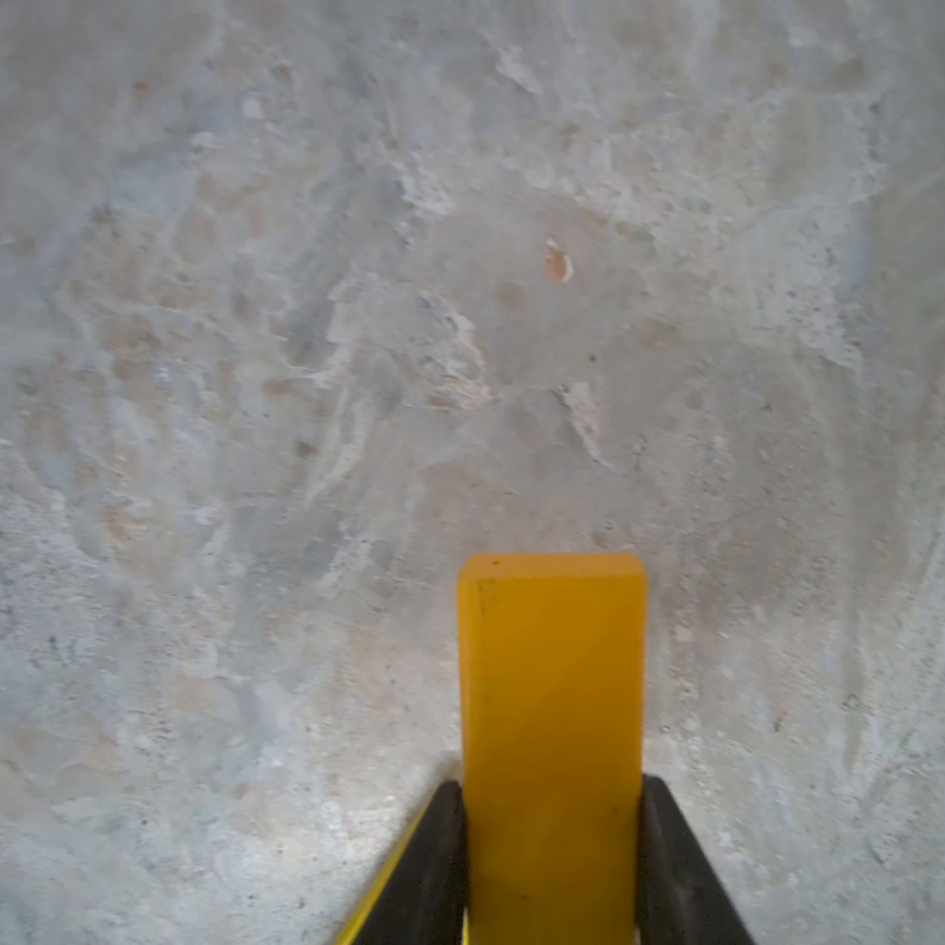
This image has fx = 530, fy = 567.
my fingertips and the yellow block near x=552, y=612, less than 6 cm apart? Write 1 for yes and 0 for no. 1
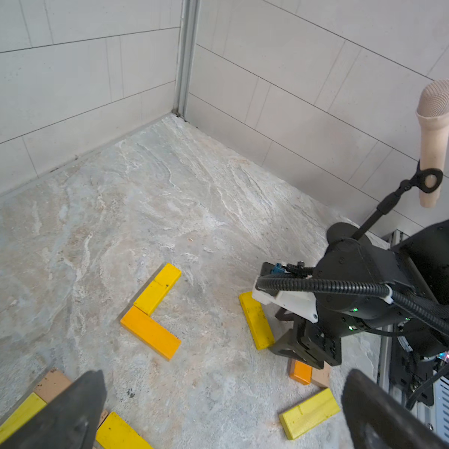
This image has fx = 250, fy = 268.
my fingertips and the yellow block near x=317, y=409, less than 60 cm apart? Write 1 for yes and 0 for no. 1
